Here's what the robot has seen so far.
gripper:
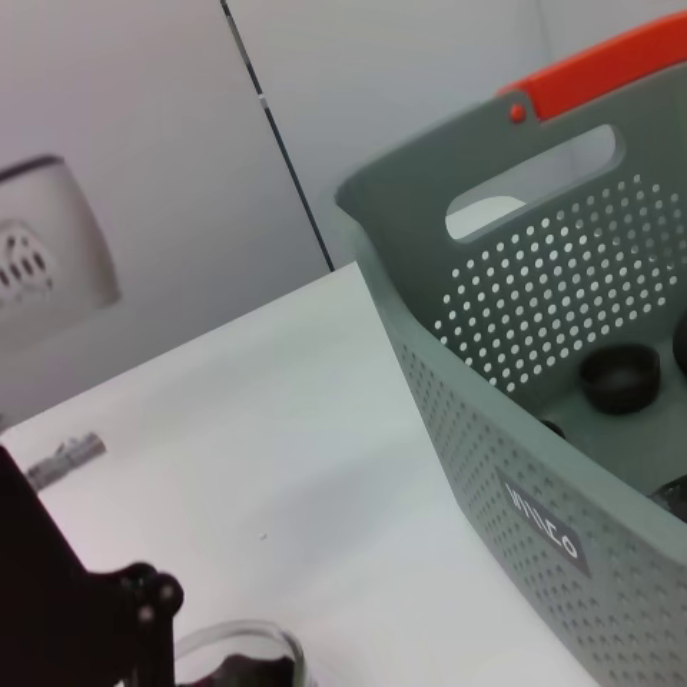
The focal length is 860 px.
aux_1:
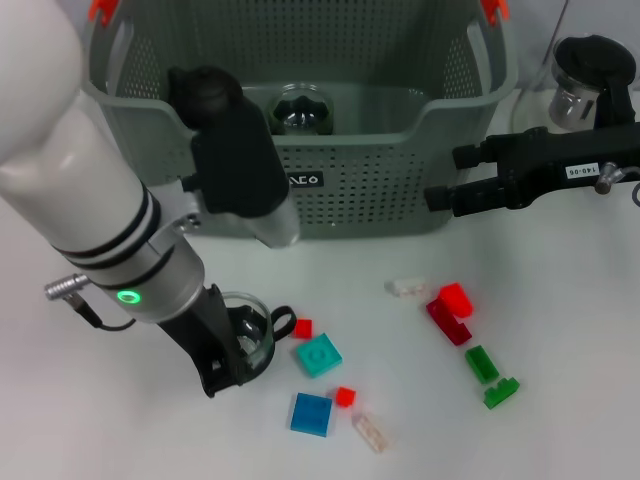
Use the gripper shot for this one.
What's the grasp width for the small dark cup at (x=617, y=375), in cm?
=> 4.6
